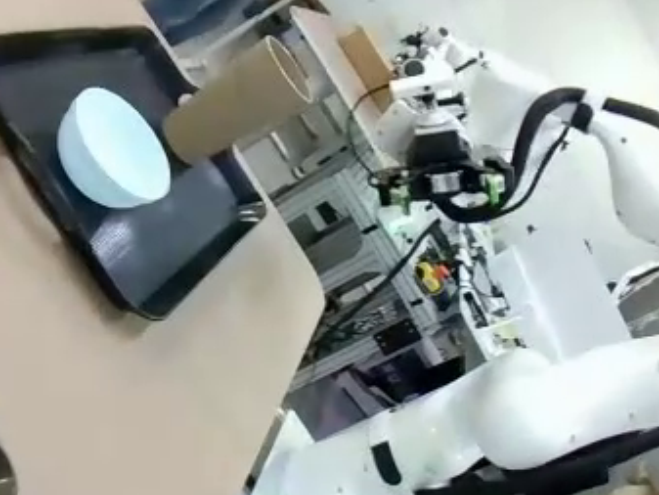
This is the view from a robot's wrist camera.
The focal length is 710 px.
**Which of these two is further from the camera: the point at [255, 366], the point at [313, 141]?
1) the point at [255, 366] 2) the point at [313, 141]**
2) the point at [313, 141]

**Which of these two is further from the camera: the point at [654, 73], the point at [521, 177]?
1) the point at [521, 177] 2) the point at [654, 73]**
2) the point at [654, 73]

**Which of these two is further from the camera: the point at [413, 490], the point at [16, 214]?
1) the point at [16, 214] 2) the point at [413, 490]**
2) the point at [413, 490]

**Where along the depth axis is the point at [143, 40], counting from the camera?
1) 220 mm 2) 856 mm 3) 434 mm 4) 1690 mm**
2) 856 mm

